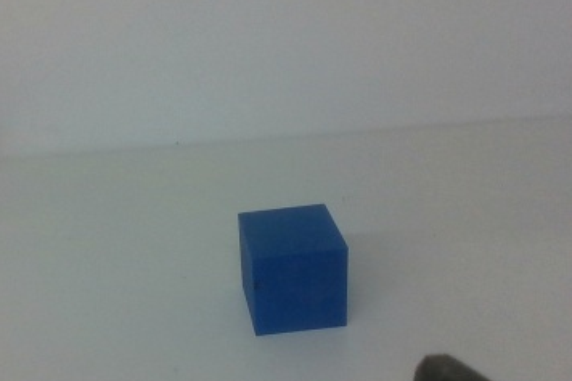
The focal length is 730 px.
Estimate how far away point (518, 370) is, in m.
0.354
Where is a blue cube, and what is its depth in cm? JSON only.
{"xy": [293, 241], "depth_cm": 38.0}
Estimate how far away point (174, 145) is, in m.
0.649
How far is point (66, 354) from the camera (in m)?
0.406
